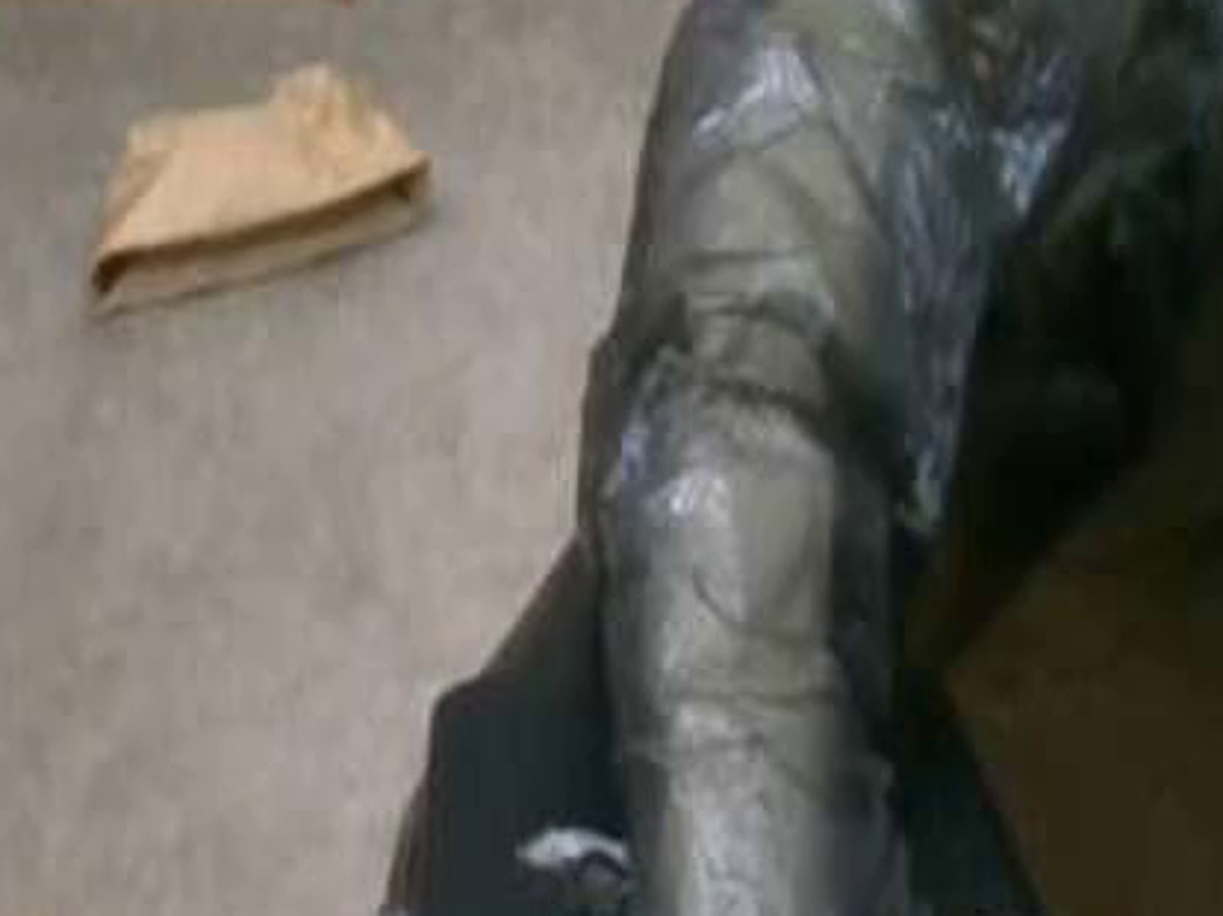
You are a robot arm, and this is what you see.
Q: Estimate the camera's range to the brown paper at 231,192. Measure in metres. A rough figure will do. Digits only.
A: 0.82
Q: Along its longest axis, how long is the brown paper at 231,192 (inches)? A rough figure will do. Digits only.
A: 7
